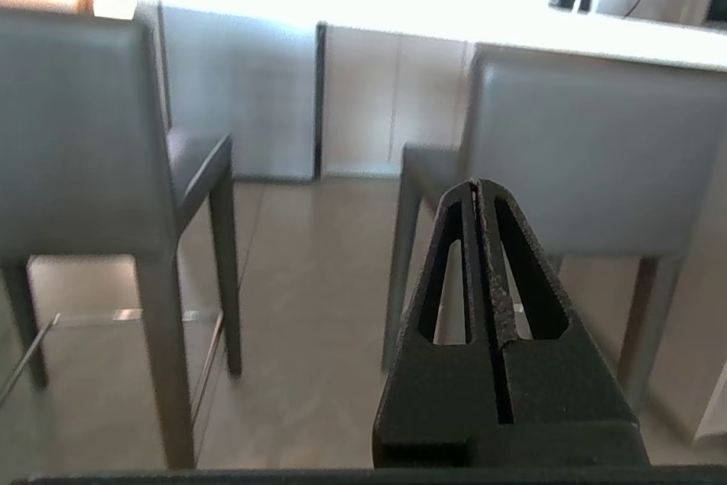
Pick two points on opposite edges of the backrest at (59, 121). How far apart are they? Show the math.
True size ≈ 25.7 cm
Edges: (59, 14), (59, 253)
Size in the image = 253 - 14 = 239 px
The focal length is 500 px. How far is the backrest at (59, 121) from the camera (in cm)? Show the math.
Distance = focal length · true size / size in the image = 500 · 25.7 / 239 = 53.8 cm
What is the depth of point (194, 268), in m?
1.59
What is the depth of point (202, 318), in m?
1.34
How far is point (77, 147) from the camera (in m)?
0.51
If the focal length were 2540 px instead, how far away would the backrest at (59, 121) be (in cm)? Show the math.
Distance = focal length · true size / size in the image = 2540 · 25.7 / 239 = 273.1 cm
